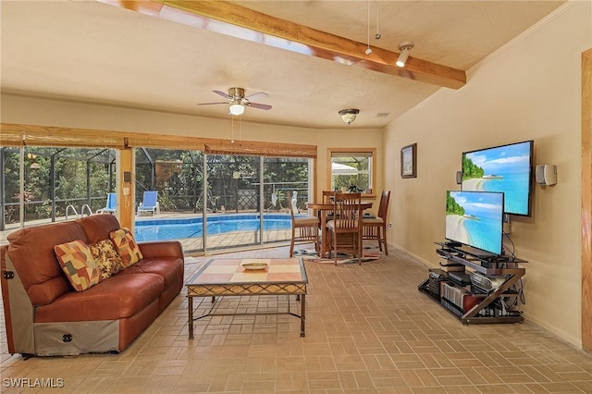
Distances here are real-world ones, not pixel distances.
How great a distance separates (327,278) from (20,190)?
14.6 feet

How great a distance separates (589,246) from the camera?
2.07m

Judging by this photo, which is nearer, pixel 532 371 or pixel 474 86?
pixel 532 371

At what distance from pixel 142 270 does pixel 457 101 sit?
3.97 meters

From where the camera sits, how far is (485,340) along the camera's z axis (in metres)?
2.30

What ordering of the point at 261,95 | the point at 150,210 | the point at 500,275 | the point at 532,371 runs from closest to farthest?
the point at 532,371, the point at 500,275, the point at 261,95, the point at 150,210

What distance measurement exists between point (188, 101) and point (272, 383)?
3.97 metres

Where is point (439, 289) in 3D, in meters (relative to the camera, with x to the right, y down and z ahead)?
(1.47, 0.94, 3.06)

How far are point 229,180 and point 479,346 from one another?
188 inches

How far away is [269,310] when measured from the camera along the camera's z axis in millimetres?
2916

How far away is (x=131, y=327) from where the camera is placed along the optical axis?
2195 mm

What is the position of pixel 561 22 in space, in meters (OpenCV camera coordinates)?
(2.03, -1.33, 2.28)

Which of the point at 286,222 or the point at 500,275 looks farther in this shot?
the point at 286,222

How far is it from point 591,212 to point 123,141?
5.53 meters

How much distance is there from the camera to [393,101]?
14.8 ft

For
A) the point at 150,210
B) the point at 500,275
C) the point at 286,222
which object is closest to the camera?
the point at 500,275

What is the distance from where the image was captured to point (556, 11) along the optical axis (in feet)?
7.49

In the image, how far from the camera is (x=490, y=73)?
304 cm

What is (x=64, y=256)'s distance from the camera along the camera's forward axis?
7.23ft

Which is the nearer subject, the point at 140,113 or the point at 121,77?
the point at 121,77

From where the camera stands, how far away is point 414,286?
3568 mm

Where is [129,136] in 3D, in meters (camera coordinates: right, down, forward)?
(-2.66, -0.96, 4.75)

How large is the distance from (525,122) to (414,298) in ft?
6.46
